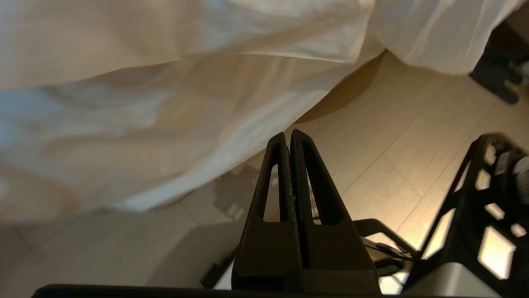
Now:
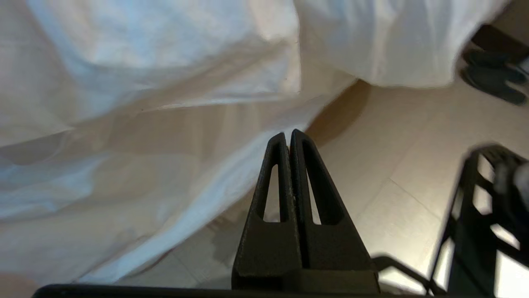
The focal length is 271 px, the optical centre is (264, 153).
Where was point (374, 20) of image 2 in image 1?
[437, 0]
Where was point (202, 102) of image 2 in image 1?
[283, 54]
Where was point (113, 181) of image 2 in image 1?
[170, 117]
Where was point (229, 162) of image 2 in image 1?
[256, 116]
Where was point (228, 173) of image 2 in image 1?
[253, 126]
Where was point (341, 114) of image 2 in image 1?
[348, 87]
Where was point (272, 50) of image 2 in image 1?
[354, 14]
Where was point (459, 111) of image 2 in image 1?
[457, 101]
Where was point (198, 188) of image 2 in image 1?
[225, 136]
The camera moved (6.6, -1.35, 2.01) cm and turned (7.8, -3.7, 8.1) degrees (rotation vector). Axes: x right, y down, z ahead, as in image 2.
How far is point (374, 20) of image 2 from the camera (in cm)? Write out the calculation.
Match in image 1: (437, 0)
Lens distortion: small
With the camera's turn undone = (437, 0) rotated by (-7.8, 3.7, -8.1) degrees = (429, 18)
Parallax in x = 429 − 374 = 55 px
Pixels from centre = 429 − 264 = 165 px
Depth = (focal length × move right − pixels from centre × move ahead) / parallax = (271 × 6.6 − 165 × 2.01) / 55 = (1788.6 − 331.65) / 55 = 1456.95 / 55 = 26.5 cm
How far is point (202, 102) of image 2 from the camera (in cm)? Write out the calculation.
Match in image 1: (283, 54)
Lens distortion: small
With the camera's turn undone = (283, 54) rotated by (-7.8, 3.7, -8.1) degrees = (288, 91)
Parallax in x = 288 − 202 = 86 px
Pixels from centre = 288 − 264 = 24 px
Depth = (focal length × move right − pixels from centre × move ahead) / parallax = (271 × 6.6 − 24 × 2.01) / 86 = (1788.6 − 48.24) / 86 = 1740.36 / 86 = 20.2 cm
